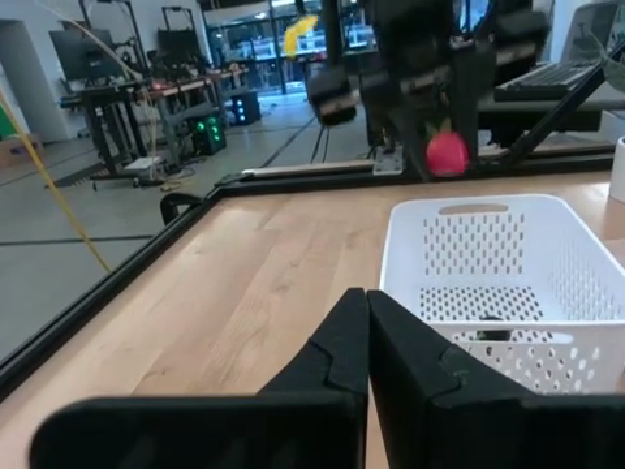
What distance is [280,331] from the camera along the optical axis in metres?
0.379

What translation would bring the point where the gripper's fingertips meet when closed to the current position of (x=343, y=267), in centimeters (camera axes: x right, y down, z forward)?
(1.9, 1.7, 35.8)

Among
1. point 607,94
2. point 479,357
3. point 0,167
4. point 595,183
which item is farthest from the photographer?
point 0,167

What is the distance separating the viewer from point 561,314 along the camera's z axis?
323mm

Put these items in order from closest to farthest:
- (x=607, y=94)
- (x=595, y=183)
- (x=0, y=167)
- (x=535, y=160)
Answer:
(x=595, y=183) < (x=535, y=160) < (x=607, y=94) < (x=0, y=167)

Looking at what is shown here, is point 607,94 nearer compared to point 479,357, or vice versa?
point 479,357

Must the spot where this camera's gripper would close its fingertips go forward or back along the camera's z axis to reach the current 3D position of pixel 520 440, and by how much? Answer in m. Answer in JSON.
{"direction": "back", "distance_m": 0.072}

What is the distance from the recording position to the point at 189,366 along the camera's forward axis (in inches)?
13.95

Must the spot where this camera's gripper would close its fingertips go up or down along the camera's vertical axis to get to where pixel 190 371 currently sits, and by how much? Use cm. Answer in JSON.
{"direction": "down", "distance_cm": 9.3}

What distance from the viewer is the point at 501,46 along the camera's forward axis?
0.996 feet

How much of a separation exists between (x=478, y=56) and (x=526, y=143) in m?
0.403

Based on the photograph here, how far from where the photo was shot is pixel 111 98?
3679 mm

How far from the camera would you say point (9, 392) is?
358 mm

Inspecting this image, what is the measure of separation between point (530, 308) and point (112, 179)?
411.2 centimetres

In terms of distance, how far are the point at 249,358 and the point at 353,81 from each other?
0.240 metres

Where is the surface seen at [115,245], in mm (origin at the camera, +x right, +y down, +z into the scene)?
(-1226, 70, 2671)

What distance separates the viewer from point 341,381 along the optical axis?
6.2 cm

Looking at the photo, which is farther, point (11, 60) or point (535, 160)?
point (11, 60)

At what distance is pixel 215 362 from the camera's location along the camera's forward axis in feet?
1.161

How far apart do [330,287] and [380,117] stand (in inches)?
7.37

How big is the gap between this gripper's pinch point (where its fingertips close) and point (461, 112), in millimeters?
232

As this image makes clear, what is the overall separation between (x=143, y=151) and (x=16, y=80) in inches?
78.43

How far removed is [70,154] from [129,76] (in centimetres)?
151.4

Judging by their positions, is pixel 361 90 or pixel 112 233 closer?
pixel 361 90

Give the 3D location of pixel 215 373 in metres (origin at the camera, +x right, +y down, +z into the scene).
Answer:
(-0.078, 0.112, 0.342)

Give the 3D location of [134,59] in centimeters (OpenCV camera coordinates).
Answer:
(-156.1, -154.0, 377.2)

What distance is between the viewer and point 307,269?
0.476m
